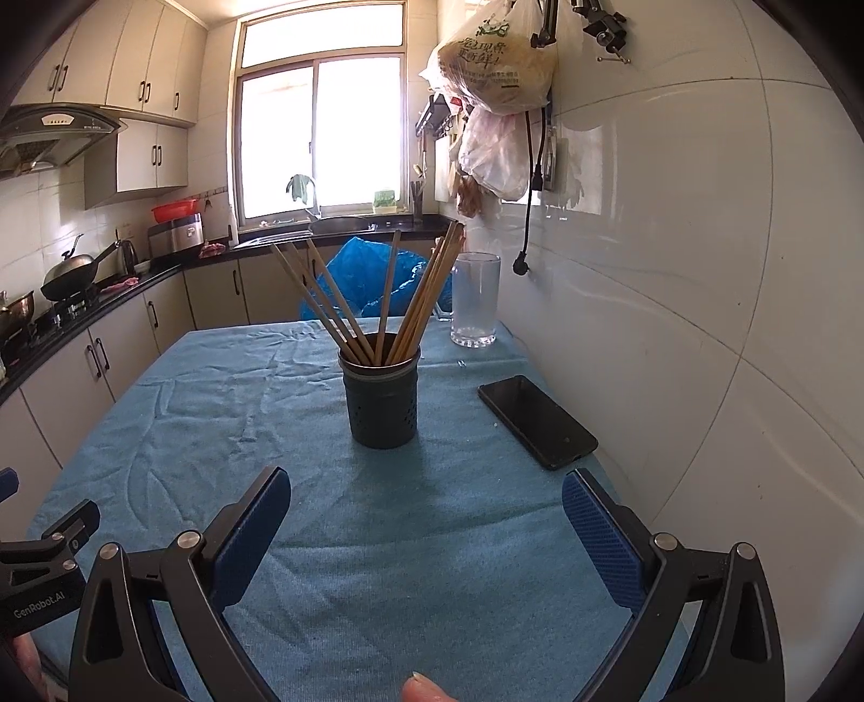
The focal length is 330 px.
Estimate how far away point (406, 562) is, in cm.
22.7
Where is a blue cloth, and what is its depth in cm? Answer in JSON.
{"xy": [436, 557], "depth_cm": 23.2}
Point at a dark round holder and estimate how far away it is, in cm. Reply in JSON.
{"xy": [382, 396], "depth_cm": 30.8}
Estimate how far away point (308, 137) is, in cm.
162.8
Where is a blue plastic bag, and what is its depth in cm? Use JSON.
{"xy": [358, 269], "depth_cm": 86.3}
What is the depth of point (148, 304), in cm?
106.6
